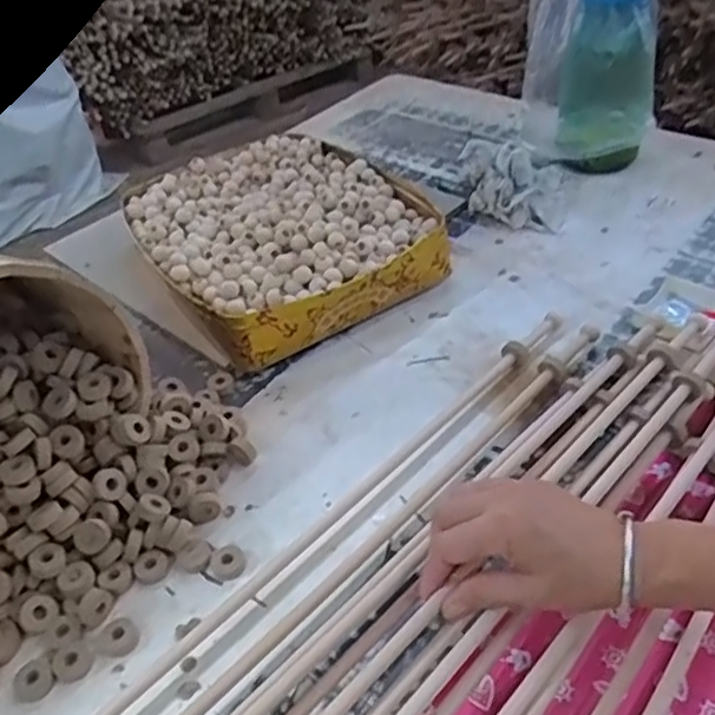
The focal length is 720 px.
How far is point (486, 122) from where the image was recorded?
3.591 ft

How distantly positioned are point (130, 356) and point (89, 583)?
180 millimetres

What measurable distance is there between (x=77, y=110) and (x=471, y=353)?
1876mm

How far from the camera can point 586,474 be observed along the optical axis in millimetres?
566

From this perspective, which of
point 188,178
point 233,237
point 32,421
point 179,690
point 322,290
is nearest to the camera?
point 179,690

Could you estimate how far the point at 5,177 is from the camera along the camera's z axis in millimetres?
2006

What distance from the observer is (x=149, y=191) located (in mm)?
874

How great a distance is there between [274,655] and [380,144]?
2.625 feet

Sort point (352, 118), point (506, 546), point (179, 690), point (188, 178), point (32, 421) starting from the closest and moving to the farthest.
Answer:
1. point (506, 546)
2. point (179, 690)
3. point (32, 421)
4. point (188, 178)
5. point (352, 118)

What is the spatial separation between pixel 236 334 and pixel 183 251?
0.143 metres

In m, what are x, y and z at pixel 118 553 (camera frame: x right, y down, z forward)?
(-0.184, 0.151, 0.550)

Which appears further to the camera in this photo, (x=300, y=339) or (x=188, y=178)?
(x=188, y=178)

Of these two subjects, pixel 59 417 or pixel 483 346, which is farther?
pixel 483 346

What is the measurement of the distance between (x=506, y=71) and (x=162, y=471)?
4.148 ft

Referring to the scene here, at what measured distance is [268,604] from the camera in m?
0.516

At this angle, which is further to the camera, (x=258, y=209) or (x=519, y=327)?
(x=258, y=209)

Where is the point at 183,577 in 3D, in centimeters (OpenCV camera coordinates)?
(-13.1, 16.5, 53.8)

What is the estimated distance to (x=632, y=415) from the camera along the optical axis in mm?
583

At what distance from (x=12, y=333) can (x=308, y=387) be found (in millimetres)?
261

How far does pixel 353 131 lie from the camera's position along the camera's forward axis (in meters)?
1.115

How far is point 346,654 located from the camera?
0.480 meters

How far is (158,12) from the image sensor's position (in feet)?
7.478

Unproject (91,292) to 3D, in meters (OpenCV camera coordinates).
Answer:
(-0.201, -0.050, 0.541)
